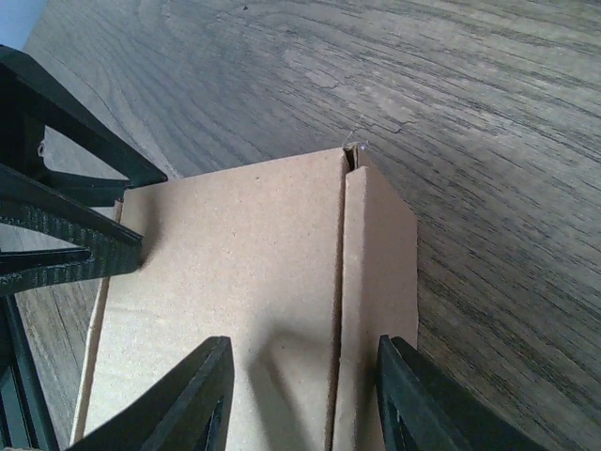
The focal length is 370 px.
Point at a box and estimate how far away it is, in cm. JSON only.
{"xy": [286, 256], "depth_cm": 10.2}
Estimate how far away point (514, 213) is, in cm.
12.9
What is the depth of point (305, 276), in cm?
9.7
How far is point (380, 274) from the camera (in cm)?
10.2
